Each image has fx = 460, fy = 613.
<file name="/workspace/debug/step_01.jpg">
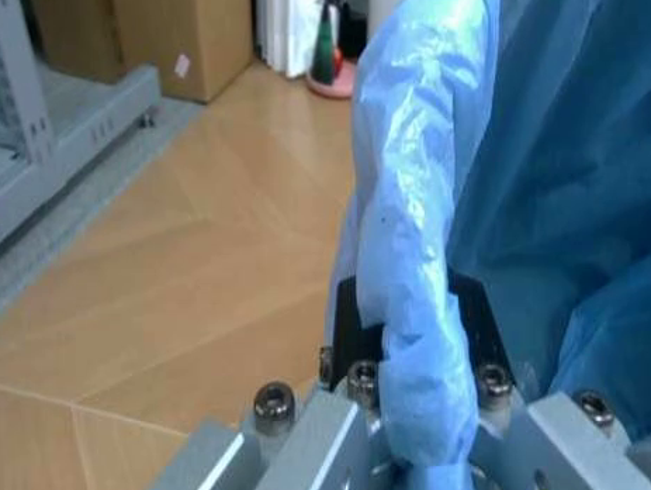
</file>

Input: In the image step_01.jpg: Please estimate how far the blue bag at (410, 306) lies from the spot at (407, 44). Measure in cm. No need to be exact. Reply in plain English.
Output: It comes to 5 cm.
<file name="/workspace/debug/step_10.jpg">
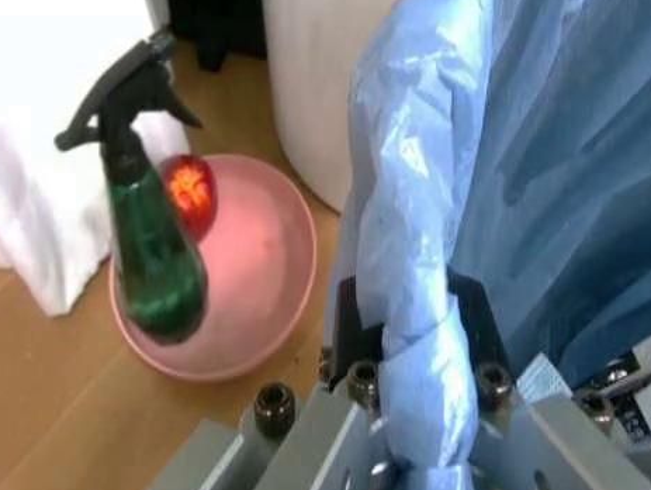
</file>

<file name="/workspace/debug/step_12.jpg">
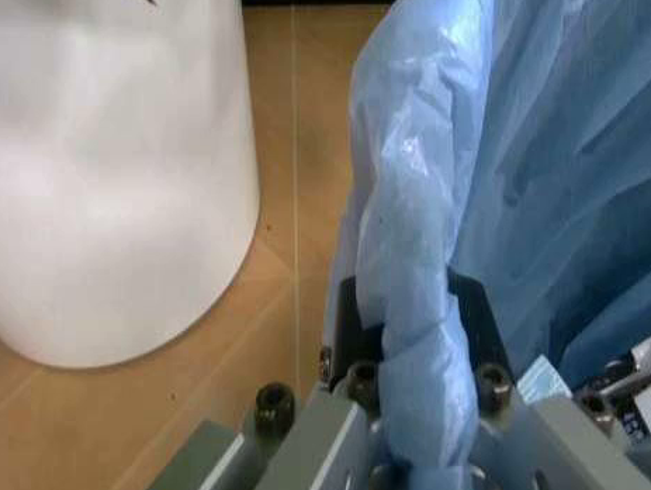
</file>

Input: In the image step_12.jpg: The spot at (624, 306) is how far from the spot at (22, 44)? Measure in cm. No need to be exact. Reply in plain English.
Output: The distance is about 35 cm.
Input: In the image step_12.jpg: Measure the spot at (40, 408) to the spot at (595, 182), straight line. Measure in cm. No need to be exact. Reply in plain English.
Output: Straight line: 54 cm.
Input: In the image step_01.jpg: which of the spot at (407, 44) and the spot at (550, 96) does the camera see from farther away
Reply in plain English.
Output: The more distant is the spot at (550, 96).
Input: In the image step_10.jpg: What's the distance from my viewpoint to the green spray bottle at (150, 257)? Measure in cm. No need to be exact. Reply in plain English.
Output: Depth: 40 cm.
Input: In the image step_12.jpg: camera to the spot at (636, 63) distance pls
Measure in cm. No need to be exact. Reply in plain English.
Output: Somewhere near 16 cm.
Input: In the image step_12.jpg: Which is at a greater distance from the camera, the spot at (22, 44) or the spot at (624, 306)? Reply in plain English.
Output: The spot at (22, 44).
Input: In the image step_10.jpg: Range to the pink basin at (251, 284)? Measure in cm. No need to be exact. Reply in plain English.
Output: Somewhere near 49 cm.
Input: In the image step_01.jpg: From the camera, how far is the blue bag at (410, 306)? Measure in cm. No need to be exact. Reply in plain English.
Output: Roughly 9 cm.
